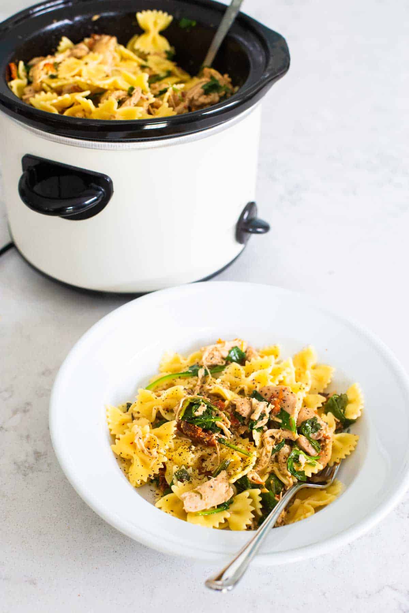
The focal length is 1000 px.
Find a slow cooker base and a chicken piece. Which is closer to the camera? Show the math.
Slow cooker base: pixel (104, 292), depth ≈ 93.2 cm
Chicken piece: pixel (208, 494), depth ≈ 74.2 cm
Depths: 74.2 < 93.2
Closer: chicken piece
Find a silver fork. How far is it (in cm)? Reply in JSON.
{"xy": [261, 534], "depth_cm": 69.8}
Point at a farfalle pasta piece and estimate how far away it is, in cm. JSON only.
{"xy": [152, 31], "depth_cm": 100.9}
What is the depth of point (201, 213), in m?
0.89
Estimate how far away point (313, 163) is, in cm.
119.9
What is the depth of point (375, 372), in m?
0.82
